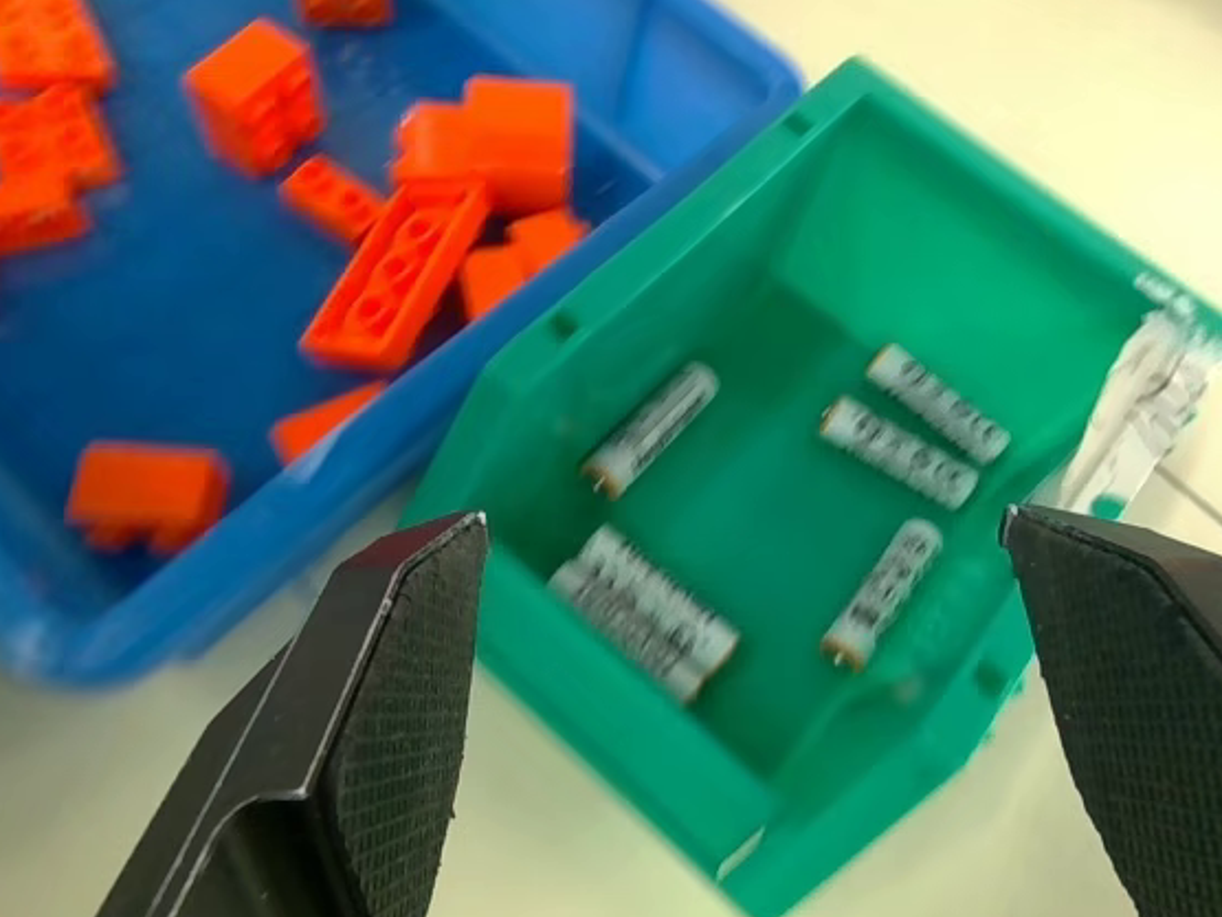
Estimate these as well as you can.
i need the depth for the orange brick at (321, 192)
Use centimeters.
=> 26.7
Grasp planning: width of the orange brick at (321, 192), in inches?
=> 0.7
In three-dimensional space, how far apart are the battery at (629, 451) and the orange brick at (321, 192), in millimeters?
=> 126
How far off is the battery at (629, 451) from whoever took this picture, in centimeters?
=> 25.2
